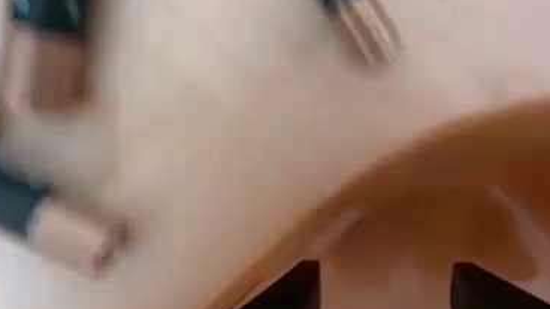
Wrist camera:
(1) What's the 3D distance pixel column 489, row 15 to pixel column 94, row 147?
Solution: I get 3.8 in.
(2) How far is pixel column 72, row 51 from me, looking through this camera?
Solution: Around 4.5 in.
(3) How much distance separates the camera from pixel column 265, row 63?
Solution: It's about 4.5 in away.
(4) Estimate the distance between the camera and pixel column 496, row 145.
Solution: That's 4.3 in.
(5) Find the real distance, not the image one, between pixel column 265, row 63 and pixel column 283, row 48.
Solution: 0.2 in
